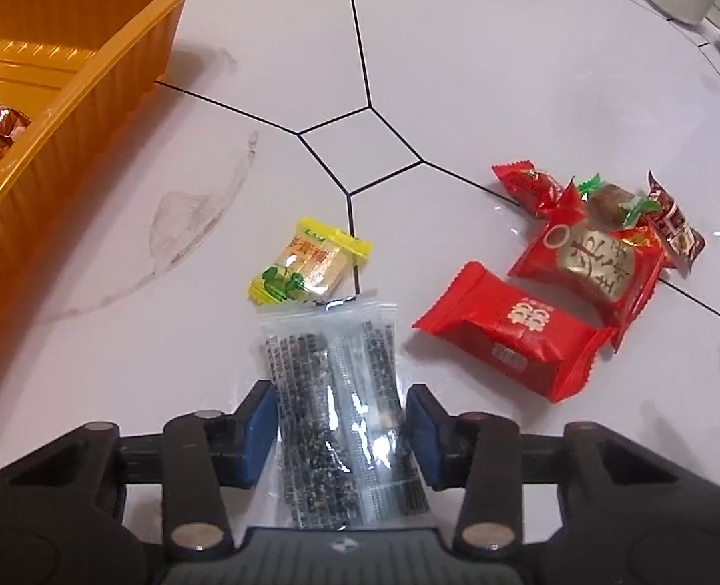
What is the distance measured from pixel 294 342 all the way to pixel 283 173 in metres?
0.097

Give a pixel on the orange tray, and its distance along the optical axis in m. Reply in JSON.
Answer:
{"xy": [23, 51], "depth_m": 0.244}

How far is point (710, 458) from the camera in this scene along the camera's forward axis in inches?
7.23

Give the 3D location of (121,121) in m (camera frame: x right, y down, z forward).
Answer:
(-0.121, -0.086, 0.221)

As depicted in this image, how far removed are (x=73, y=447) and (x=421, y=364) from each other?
5.30 inches

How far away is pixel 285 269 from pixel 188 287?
0.137 feet

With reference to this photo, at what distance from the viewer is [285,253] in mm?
190

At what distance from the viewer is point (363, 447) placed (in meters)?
0.147

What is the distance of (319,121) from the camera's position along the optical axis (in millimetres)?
243

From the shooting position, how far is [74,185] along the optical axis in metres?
0.200

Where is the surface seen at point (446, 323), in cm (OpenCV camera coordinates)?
(3.2, 1.2, 18.2)

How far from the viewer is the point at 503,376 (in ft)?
0.630

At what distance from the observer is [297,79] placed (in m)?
0.257

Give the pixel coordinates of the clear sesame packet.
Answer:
(340, 408)

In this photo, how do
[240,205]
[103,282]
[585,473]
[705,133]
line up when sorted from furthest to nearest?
[705,133]
[240,205]
[103,282]
[585,473]

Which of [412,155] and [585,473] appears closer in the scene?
[585,473]

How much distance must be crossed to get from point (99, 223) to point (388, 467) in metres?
0.159

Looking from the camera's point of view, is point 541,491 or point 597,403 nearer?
point 541,491

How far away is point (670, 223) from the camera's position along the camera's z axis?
0.228 m
